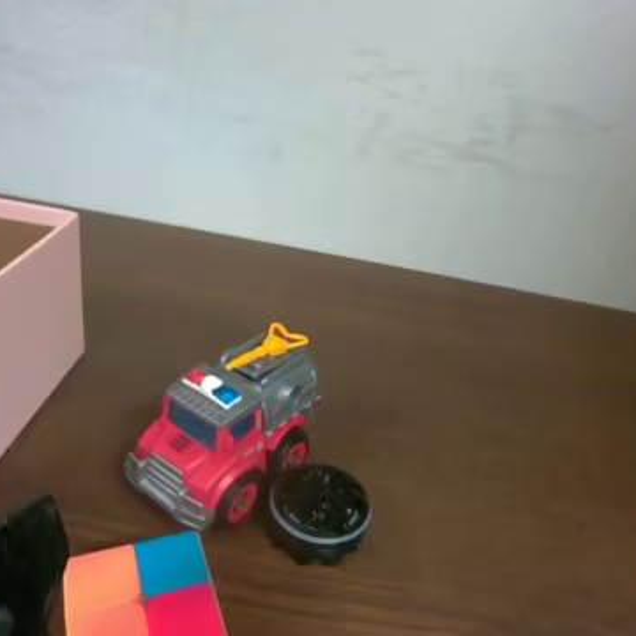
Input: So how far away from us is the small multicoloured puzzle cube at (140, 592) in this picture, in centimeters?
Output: Approximately 20.3 cm
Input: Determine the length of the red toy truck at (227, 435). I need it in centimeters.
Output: Approximately 10.6 cm
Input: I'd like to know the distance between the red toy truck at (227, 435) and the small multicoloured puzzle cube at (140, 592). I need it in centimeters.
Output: Approximately 8.1 cm
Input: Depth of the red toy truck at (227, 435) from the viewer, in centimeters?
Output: Approximately 27.0 cm
